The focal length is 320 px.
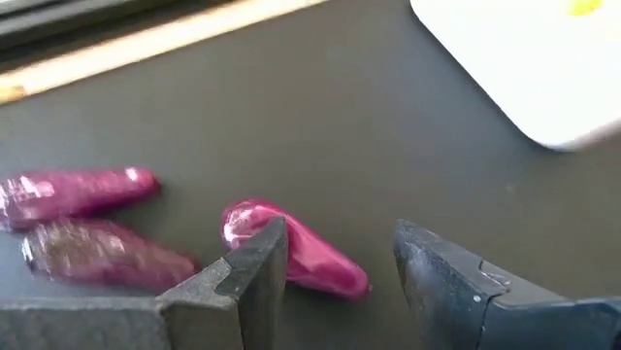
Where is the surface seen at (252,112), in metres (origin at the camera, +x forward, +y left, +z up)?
(0.150, 0.029, 0.031)

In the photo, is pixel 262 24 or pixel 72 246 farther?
pixel 262 24

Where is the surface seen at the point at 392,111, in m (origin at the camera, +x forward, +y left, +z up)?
(0.154, -0.039, 0.033)

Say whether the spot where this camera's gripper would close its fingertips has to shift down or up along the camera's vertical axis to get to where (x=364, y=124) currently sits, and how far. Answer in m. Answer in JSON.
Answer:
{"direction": "up", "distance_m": 0.044}

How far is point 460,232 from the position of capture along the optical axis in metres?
0.134

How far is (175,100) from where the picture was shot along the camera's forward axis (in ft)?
0.491

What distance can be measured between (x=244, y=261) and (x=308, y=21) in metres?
0.145

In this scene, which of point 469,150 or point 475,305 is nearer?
point 475,305

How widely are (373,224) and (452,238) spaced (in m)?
0.034

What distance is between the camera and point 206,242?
0.415 ft

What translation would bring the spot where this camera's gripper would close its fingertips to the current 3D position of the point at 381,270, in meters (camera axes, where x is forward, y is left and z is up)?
(0.017, -0.018, -0.018)

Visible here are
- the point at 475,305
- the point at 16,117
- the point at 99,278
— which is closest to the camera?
the point at 475,305

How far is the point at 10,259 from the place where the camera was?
0.393ft

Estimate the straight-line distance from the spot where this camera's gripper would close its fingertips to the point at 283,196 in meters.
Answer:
0.036

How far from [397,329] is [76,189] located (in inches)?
5.31

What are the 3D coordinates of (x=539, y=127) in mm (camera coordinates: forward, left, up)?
(146, -106, 23)

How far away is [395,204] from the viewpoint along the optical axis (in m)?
0.137

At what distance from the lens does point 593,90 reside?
0.413 feet

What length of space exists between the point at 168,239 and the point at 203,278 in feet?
0.230

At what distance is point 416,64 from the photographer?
165mm

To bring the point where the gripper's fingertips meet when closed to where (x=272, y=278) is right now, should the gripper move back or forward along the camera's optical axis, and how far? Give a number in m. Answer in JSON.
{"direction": "back", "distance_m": 0.027}

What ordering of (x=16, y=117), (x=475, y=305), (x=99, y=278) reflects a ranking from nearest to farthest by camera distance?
(x=475, y=305)
(x=99, y=278)
(x=16, y=117)

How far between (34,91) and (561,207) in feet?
0.821

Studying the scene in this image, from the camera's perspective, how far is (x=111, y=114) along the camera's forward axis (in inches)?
5.72

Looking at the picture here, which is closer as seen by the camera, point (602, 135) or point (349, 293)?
point (349, 293)

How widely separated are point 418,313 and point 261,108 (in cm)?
11.0

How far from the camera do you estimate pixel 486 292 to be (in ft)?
0.197
